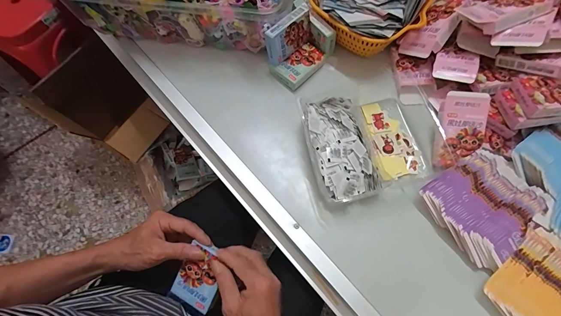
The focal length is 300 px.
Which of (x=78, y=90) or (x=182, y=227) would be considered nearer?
(x=182, y=227)

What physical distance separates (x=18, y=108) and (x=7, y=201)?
40.9 cm

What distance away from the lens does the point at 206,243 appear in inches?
17.53

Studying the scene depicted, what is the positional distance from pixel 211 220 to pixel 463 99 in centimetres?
49.0

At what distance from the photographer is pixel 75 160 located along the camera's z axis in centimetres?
123.3

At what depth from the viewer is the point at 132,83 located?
1.04m

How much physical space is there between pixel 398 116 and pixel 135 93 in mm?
911

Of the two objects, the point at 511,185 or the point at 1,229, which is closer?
the point at 511,185

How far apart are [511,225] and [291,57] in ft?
1.46

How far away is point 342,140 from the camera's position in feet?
1.53

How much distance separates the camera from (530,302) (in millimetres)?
397

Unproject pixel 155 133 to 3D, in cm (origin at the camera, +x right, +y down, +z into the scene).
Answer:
(-39.6, -7.7, 94.2)

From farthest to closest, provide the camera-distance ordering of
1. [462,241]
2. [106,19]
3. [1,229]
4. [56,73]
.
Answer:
1. [1,229]
2. [56,73]
3. [106,19]
4. [462,241]

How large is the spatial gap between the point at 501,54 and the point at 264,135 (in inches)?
16.58

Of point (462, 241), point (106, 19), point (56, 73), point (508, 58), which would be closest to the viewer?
point (462, 241)

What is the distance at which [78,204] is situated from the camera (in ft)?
3.84

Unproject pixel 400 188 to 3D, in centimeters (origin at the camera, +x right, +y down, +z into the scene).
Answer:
(19.0, 4.8, 47.3)

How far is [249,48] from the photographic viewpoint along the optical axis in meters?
0.58

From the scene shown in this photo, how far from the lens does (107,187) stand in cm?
118.9

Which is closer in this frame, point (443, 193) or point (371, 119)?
point (443, 193)

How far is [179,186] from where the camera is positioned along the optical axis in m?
0.96

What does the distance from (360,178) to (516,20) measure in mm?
344

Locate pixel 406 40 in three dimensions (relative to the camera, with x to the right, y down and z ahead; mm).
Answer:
(238, -222, 562)
